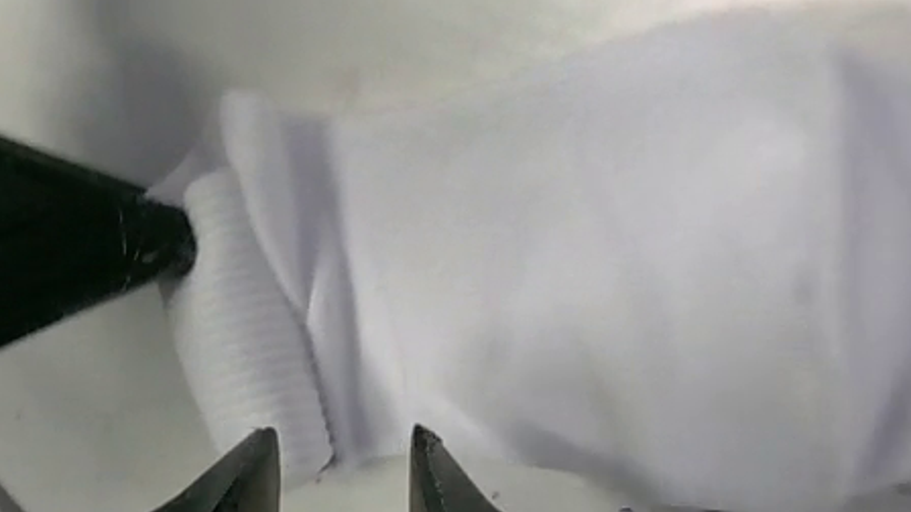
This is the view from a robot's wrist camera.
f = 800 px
Can you see if the white sock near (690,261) is left of the fingertips? (Y/N)

N

Along the approach axis only, how far from the fingertips to the white sock? (Unit: metres)

0.019 m

